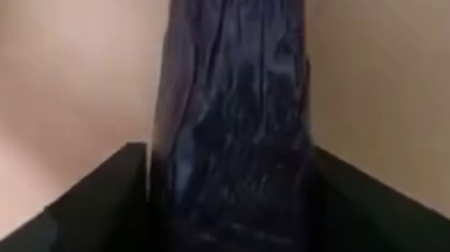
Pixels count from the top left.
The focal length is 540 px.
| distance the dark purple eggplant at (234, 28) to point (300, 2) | 1.3 centimeters |
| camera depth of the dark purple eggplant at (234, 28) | 8.9 centimeters |
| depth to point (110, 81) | 11.9 centimeters |
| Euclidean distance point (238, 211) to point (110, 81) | 4.8 centimeters |
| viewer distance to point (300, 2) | 9.2 centimeters |
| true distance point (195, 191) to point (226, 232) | 0.8 centimeters |
